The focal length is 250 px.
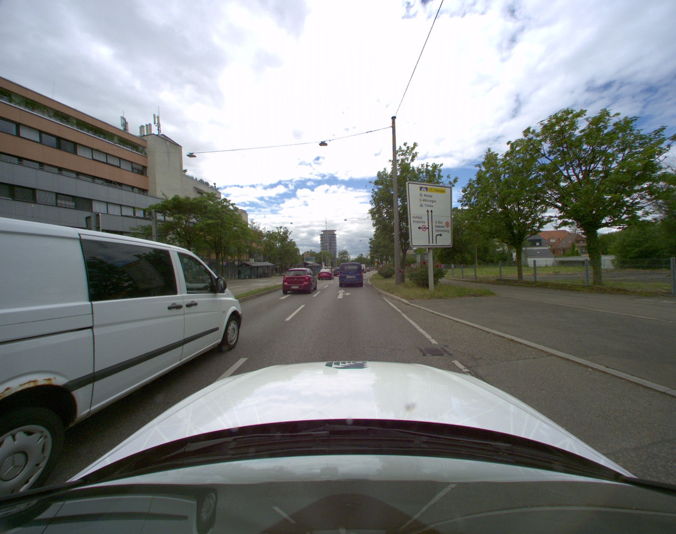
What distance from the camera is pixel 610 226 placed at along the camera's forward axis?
10515 mm

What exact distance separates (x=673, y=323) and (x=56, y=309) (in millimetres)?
9141

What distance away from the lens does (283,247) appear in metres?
72.4

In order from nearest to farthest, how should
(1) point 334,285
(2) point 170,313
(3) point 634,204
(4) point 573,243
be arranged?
1. (2) point 170,313
2. (3) point 634,204
3. (1) point 334,285
4. (4) point 573,243

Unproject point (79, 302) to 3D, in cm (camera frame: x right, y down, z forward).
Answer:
(-203, 28, 195)

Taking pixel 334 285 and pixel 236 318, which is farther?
pixel 334 285

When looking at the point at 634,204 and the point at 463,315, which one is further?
the point at 634,204

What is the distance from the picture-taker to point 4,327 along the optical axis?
1.54 m

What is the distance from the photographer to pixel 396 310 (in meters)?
8.67

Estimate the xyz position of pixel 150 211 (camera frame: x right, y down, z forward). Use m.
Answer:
(-19.08, -5.28, 25.07)

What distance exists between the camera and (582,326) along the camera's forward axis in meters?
5.19

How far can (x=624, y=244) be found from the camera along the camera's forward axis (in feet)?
104

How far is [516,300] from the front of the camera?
28.7 ft

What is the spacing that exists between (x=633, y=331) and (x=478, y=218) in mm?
12367

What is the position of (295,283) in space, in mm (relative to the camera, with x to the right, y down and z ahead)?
(-2623, 987, 14182)

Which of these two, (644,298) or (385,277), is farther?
(385,277)

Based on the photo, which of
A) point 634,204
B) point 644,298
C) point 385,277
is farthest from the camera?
point 385,277

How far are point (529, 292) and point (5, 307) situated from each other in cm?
1328

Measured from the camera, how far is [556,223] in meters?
11.4

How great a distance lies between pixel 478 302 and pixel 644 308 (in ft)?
12.4

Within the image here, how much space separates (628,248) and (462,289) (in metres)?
35.0

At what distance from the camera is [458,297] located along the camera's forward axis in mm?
10349

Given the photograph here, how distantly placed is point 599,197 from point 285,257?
236 feet
